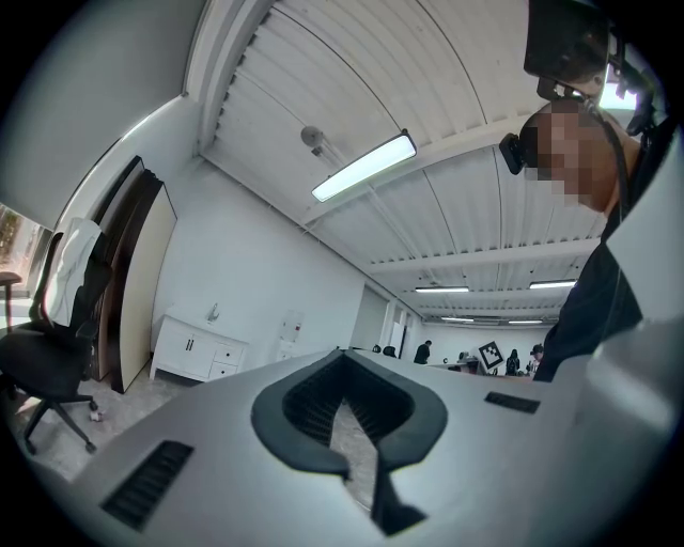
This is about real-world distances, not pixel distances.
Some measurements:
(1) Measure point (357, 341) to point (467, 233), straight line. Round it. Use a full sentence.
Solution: The actual distance between point (357, 341) and point (467, 233) is close to 3.5 m.
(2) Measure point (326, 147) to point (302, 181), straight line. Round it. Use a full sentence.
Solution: The actual distance between point (326, 147) and point (302, 181) is close to 0.7 m.
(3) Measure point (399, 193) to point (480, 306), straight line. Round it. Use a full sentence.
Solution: The actual distance between point (399, 193) and point (480, 306) is close to 4.8 m.
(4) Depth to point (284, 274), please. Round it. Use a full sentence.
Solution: The distance from the camera to point (284, 274) comes out to 2.7 m.
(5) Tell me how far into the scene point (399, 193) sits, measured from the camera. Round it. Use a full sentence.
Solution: Judging by eye, point (399, 193) is 1.9 m from the camera.
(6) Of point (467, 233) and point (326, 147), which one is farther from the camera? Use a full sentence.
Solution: Depth comparison of point (326, 147) and point (467, 233): the farther is point (467, 233).
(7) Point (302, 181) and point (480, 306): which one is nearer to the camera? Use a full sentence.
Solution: Of point (302, 181) and point (480, 306), nearest the camera position is point (302, 181).
